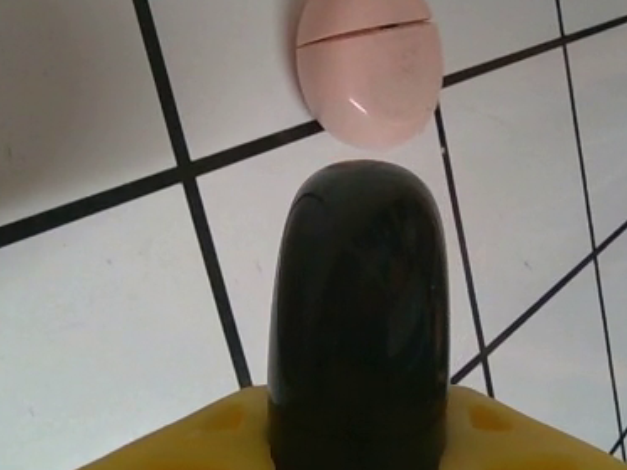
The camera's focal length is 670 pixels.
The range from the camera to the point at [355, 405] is 6.8 cm.
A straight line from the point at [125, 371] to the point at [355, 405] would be 9.4 cm long.
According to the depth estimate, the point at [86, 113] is 13.9 cm from the camera.
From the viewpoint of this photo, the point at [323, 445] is 6.9 cm away.
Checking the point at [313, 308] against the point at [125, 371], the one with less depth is the point at [313, 308].
